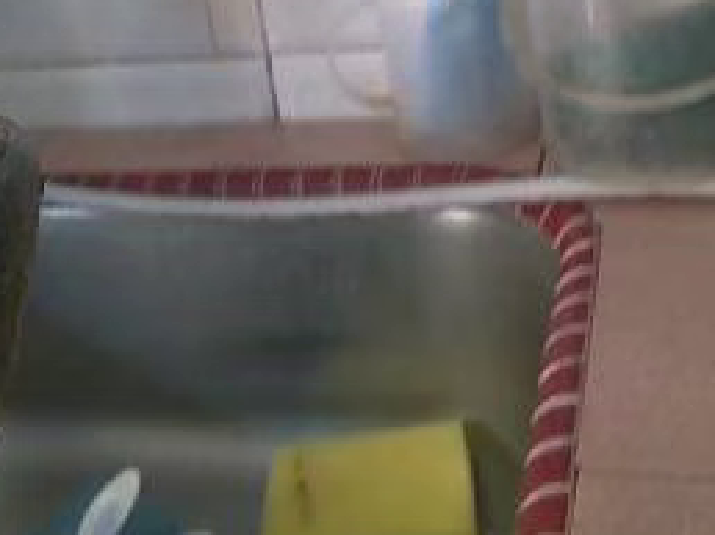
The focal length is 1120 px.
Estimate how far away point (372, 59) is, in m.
0.564
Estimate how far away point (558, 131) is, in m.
0.441
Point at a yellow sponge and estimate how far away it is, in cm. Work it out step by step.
Pixel: (381, 503)
Opposite edges: (263, 514), (473, 495)
Apparent span = sqrt((473 - 263)**2 + (514 - 495)**2) = 211 px
True span ~ 9.4 cm
Depth = focal length * true span / apparent span = 1120 * 9.4 / 211 = 49.9 cm
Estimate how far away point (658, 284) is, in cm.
38.0
